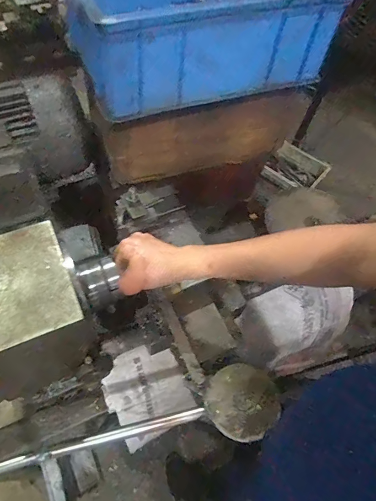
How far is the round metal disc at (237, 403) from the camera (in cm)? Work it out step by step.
Edge pixels: (242, 363), (242, 442)
True size ≈ 11.2 cm
Size in the image = 442 − 363 = 79 px
Focal length ≈ 350 px
Distance = focal length × true size ÷ size in the image = 350 × 11.2 ÷ 79 = 49.6 cm
